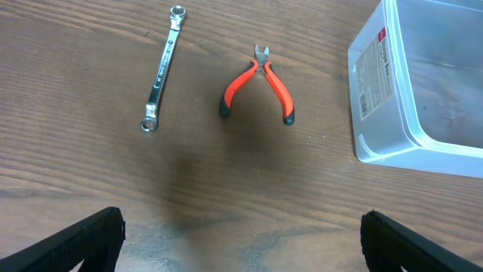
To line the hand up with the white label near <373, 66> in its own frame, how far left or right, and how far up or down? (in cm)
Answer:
To center the white label near <373, 66> on the tool axis, the gripper moves 12.6 centimetres to the right and 2.9 centimetres up.
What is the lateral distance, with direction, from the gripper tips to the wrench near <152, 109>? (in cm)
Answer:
The lateral offset of the wrench near <152, 109> from the gripper fingertips is 9.5 centimetres to the left.
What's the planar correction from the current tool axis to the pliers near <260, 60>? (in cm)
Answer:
The alignment correction needed for the pliers near <260, 60> in the tool frame is 2.2 centimetres to the right and 2.2 centimetres up.
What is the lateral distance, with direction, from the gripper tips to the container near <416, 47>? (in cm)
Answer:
The lateral offset of the container near <416, 47> from the gripper fingertips is 23.8 centimetres to the right.
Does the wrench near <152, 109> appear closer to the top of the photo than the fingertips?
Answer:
Yes.
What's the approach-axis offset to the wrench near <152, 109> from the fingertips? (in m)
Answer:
Along the tool axis, the wrench near <152, 109> sits beyond the tool tip by 0.172 metres.
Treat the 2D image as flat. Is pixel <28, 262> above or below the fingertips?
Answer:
In the 2D image, pixel <28, 262> is below the fingertips.
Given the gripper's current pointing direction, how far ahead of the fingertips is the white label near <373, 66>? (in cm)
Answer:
The axial distance from the jaws to the white label near <373, 66> is 16.9 centimetres.
